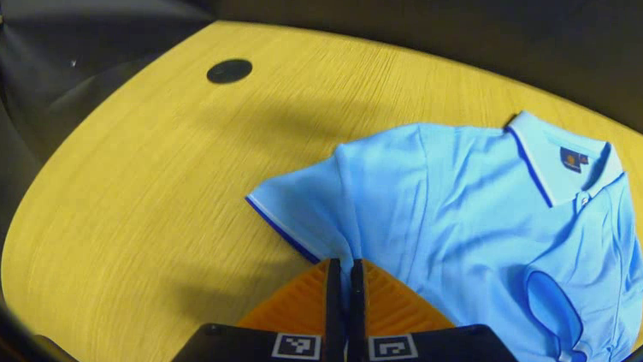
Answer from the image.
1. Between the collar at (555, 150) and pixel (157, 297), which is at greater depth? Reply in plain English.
Seen from the camera, of the collar at (555, 150) and pixel (157, 297) the further one is the collar at (555, 150).
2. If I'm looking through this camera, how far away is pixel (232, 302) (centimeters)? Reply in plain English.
Pixel (232, 302) sits 15.6 centimeters from the camera.
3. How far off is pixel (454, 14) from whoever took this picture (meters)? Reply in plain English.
Measured from the camera, pixel (454, 14) is 0.212 meters away.
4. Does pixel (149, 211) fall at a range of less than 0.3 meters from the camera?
yes
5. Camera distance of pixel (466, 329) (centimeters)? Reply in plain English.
The z-distance from the camera to pixel (466, 329) is 6.8 centimeters.
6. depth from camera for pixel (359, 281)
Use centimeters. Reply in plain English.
From the lens, pixel (359, 281) is about 12.1 centimeters away.
